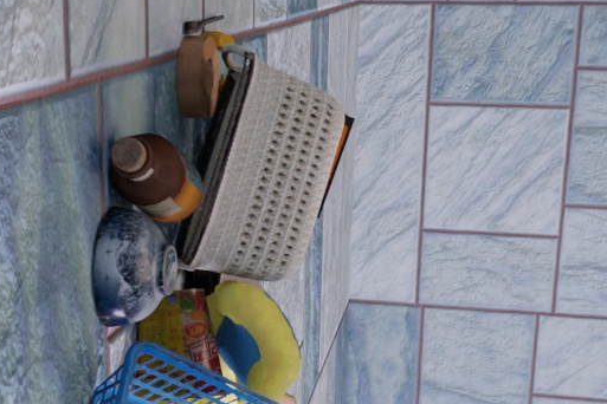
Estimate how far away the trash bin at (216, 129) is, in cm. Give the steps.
Endpoints: (209, 123), (338, 168)
Physical size ≈ 17.1 cm
Size in pixels = √((338 − 209)² + (168 − 123)²) = 137 px
Focal length ≈ 1090 px
Depth = focal length × physical size / size in pixels = 1090 × 17.1 / 137 = 136.1 cm
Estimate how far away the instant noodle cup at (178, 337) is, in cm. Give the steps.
Endpoints: (168, 295), (186, 383)
Physical size ≈ 9.2 cm
Size in pixels = √((186 − 168)² + (383 − 295)²) = 90 px
Depth = focal length × physical size / size in pixels = 1090 × 9.2 / 90 = 111.4 cm
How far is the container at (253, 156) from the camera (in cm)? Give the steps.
Endpoints: (295, 76), (235, 276)
Physical size ≈ 22.7 cm
Size in pixels = √((295 − 235)² + (276 − 76)²) = 209 px
Depth = focal length × physical size / size in pixels = 1090 × 22.7 / 209 = 118.4 cm
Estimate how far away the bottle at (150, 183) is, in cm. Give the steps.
Endpoints: (111, 179), (200, 179)
Physical size ≈ 8.3 cm
Size in pixels = 200 − 111 = 89 px
Depth = focal length × physical size / size in pixels = 1090 × 8.3 / 89 = 101.7 cm
